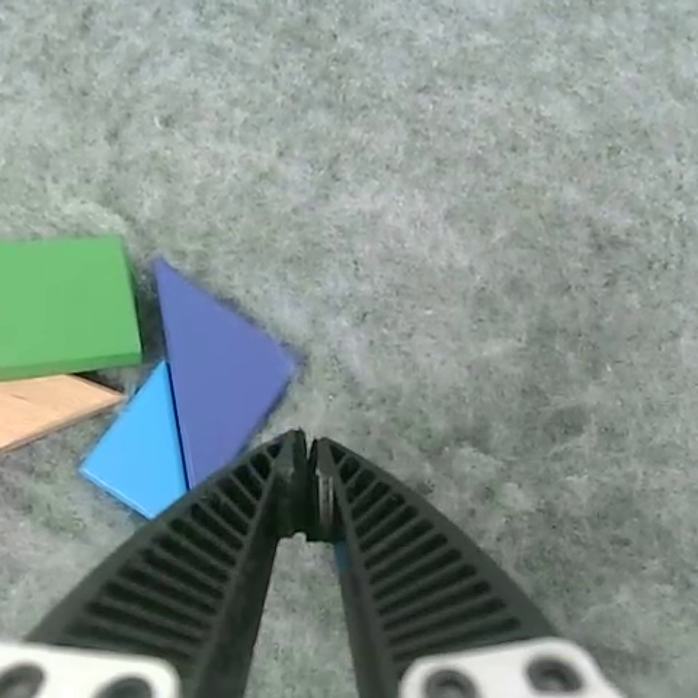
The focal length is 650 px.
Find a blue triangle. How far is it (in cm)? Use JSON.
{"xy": [140, 451], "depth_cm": 16.2}
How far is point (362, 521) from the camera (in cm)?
10.5
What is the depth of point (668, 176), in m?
0.22
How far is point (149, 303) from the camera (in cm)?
17.8
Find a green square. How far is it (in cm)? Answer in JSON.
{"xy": [60, 304], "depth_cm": 16.2}
